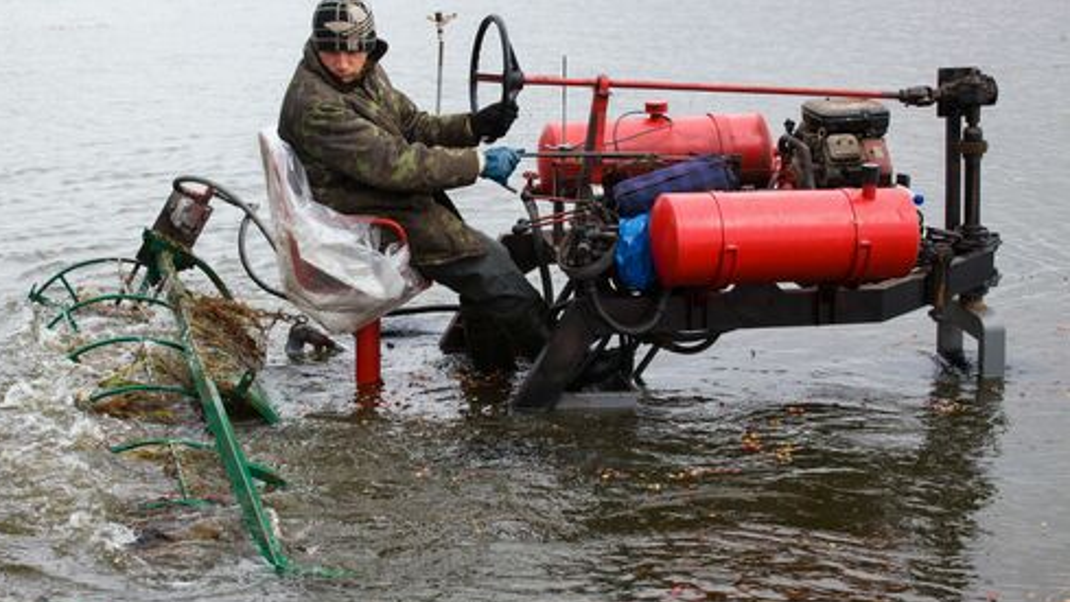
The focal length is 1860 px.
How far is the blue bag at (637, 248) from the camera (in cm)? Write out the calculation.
Edge pixels: (629, 217), (637, 292)
Actual span ≈ 33.3 cm
Span in the image = √((637 − 629)² + (292 − 217)²) = 75 px
Distance = focal length × actual span / span in the image = 1860 × 33.3 / 75 = 825.8 cm
